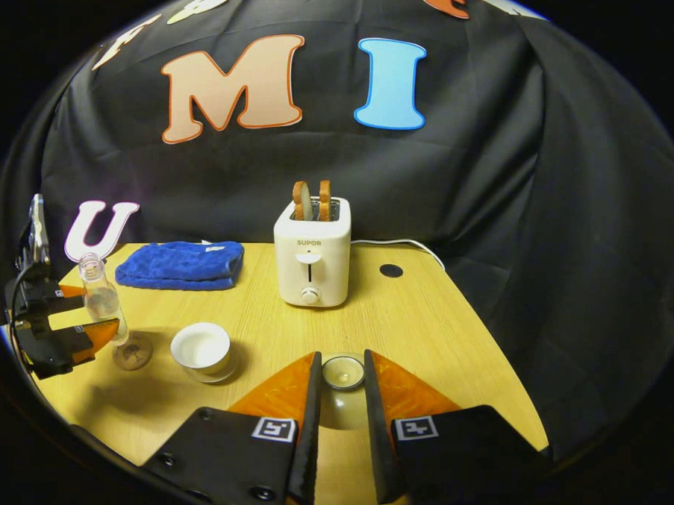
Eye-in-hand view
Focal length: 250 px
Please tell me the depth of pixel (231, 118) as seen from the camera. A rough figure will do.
About 19 inches.
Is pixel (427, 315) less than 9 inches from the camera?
No.
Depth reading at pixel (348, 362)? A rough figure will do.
About 5 inches.
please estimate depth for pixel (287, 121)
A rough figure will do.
About 20 inches.
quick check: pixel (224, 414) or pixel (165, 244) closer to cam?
Pixel (224, 414).
